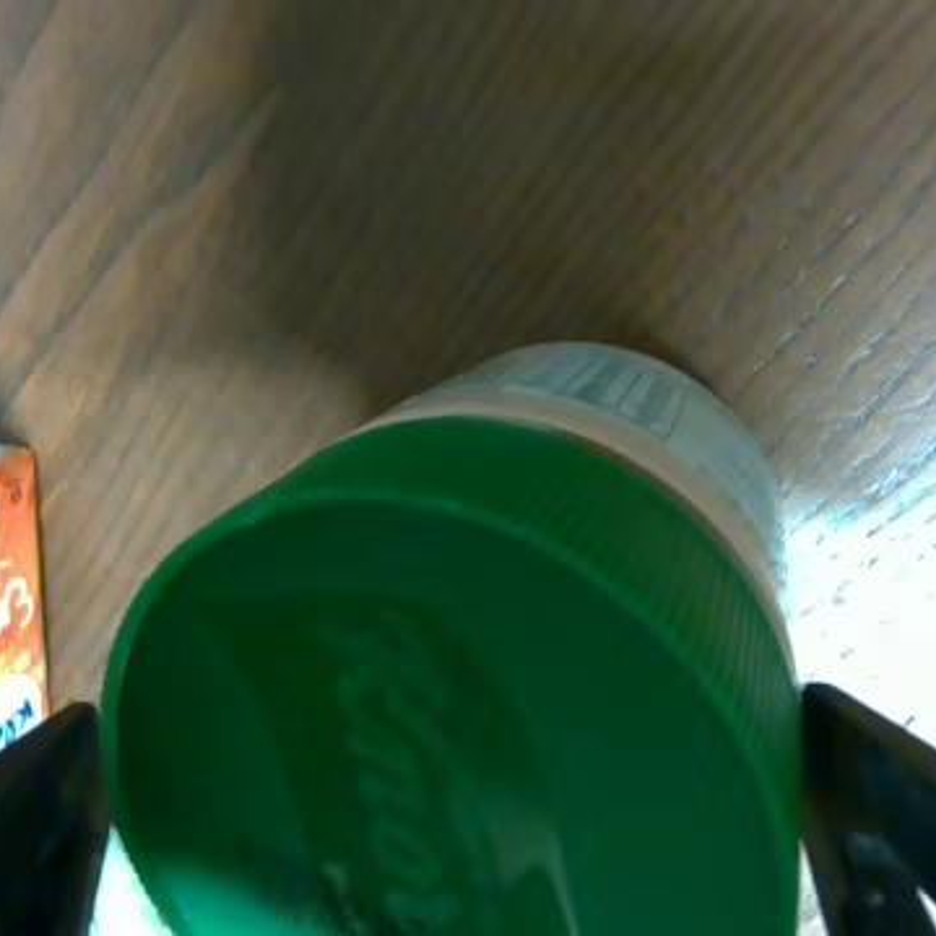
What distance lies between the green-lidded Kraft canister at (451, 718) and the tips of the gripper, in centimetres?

2.3 cm.

